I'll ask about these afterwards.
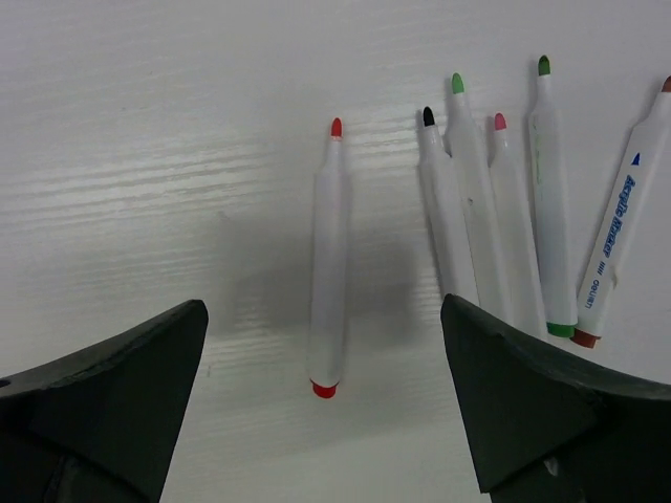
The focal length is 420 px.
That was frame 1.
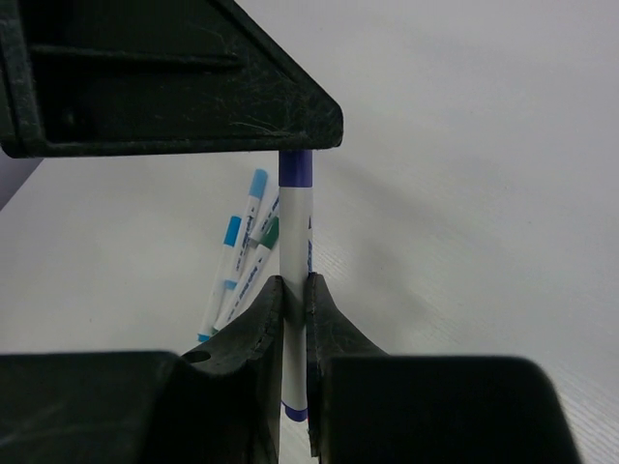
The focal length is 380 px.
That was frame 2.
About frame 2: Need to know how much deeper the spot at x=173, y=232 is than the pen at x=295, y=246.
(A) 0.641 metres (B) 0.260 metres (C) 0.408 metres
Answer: (B) 0.260 metres
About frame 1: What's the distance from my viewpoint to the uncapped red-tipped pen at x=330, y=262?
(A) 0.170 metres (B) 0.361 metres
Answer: (A) 0.170 metres
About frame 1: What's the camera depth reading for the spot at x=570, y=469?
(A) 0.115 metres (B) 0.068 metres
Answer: (B) 0.068 metres
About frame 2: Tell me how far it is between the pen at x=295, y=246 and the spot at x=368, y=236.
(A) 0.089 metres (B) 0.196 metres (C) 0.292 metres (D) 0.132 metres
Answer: (B) 0.196 metres
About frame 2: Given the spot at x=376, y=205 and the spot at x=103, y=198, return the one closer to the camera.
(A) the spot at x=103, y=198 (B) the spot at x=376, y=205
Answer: (B) the spot at x=376, y=205
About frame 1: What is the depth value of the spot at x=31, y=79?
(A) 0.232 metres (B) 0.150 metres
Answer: (B) 0.150 metres
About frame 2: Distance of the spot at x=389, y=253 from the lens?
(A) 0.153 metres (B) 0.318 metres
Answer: (B) 0.318 metres
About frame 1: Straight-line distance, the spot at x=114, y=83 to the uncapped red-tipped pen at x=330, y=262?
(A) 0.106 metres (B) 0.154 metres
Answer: (A) 0.106 metres
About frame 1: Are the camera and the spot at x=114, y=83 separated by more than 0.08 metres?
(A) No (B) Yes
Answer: (B) Yes
